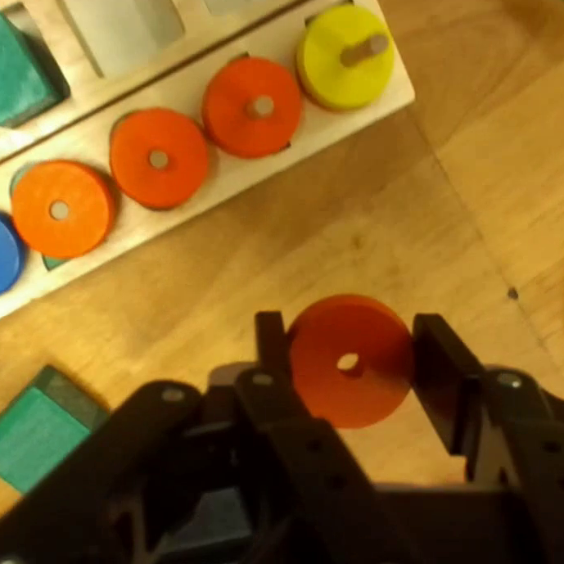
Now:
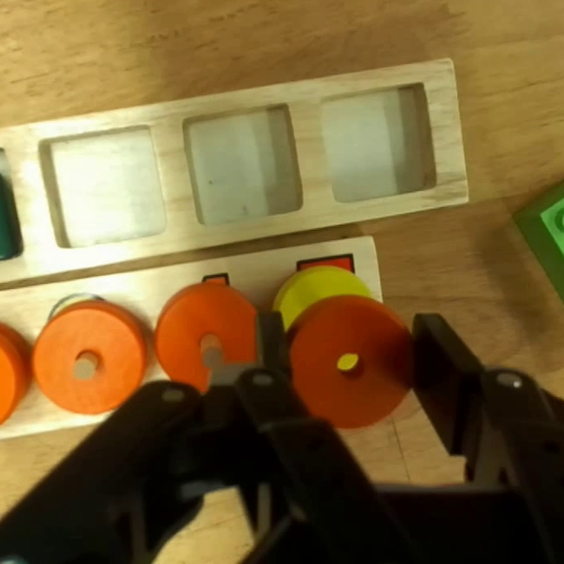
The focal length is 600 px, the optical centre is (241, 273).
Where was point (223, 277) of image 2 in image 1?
[245, 55]
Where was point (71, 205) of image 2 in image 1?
[95, 40]
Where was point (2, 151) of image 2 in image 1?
[21, 4]
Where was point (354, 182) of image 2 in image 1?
out of view
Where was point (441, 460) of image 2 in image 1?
[484, 171]
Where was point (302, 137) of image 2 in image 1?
out of view
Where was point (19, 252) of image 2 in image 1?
[67, 95]
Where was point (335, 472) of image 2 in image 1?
on the gripper
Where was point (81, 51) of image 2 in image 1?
out of view
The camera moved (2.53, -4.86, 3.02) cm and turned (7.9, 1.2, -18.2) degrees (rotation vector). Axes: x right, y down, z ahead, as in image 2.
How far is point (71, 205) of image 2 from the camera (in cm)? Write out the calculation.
In image 1: (95, 40)
Lens distortion: small
With the camera's turn undone = (95, 40) rotated by (-7.9, -1.2, 18.2) degrees = (153, 95)
Parallax in y = 95 - 205 = -110 px
Pixels from centre = 95 - 273 = -178 px
Depth = (focal length * move down - pixels from centre * move ahead) / parallax = (600 * (-4.86) - (-178) * 3.02) / (-110) = (-2916 - (-537.56)) / (-110) = -2378.44 / (-110) = 21.6 cm
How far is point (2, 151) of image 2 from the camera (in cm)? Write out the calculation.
In image 1: (21, 4)
Lens distortion: small
With the camera's turn undone = (21, 4) rotated by (-7.9, -1.2, 18.2) degrees = (98, 42)
Parallax in y = 42 - 151 = -109 px
Pixels from centre = 42 - 273 = -231 px
Depth = (focal length * move down - pixels from centre * move ahead) / parallax = (600 * (-4.86) - (-231) * 3.02) / (-109) = (-2916 - (-697.62)) / (-109) = -2218.38 / (-109) = 20.4 cm
